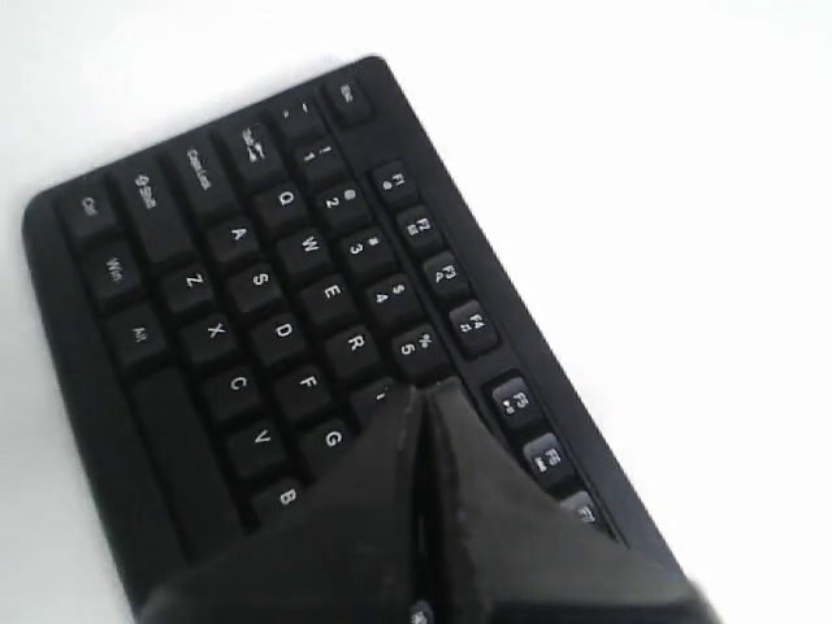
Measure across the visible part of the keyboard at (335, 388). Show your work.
True span: about 14.4 cm
Edges: (92, 490), (525, 309)
Span in pixels = sqrt((525 - 92)^2 + (490 - 309)^2) = 469 px
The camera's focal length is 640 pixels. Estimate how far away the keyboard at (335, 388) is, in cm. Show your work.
Distance = focal length * true span / span in pixels = 640 * 14.4 / 469 = 19.7 cm
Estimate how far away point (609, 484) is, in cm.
19.1
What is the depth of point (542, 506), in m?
0.075
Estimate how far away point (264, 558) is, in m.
0.061
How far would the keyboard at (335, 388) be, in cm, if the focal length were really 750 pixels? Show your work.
Distance = focal length * true span / span in pixels = 750 * 14.4 / 469 = 23.0 cm
